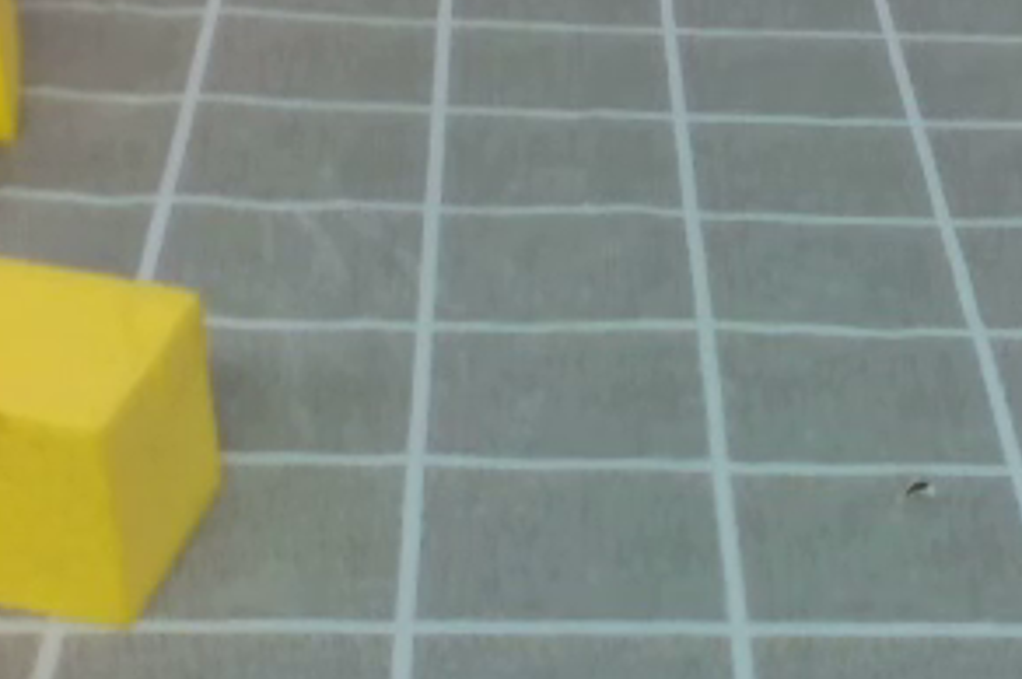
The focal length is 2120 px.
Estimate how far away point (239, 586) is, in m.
0.311
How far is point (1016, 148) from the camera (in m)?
0.429
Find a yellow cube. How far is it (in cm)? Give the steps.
Pixel: (40, 411)
Opposite edges: (7, 608), (63, 269)
Apparent size = √((63 − 7)² + (608 − 269)²) = 344 px
Real size ≈ 4.9 cm
Depth = focal length × real size ÷ apparent size = 2120 × 4.9 ÷ 344 = 30.2 cm
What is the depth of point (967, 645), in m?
0.311
